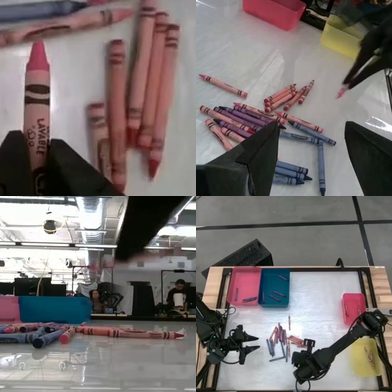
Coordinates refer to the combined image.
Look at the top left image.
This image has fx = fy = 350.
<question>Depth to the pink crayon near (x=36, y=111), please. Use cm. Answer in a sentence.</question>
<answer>From where the picture was taken, the pink crayon near (x=36, y=111) is about 10.0 cm away.</answer>
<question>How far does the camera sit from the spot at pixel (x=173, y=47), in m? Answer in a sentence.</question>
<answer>Measured from the camera, the spot at pixel (x=173, y=47) is 0.230 m away.</answer>
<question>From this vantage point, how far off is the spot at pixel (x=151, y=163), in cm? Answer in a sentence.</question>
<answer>The spot at pixel (x=151, y=163) appears at a camera distance of 20.9 cm.</answer>
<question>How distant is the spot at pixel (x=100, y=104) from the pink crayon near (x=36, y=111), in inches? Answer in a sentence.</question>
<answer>From the pink crayon near (x=36, y=111) to the spot at pixel (x=100, y=104) it is 4.1 in.</answer>
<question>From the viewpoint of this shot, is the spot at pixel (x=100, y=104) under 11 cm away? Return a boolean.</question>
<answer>false</answer>
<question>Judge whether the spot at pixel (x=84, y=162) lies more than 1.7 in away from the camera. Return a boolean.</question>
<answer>true</answer>
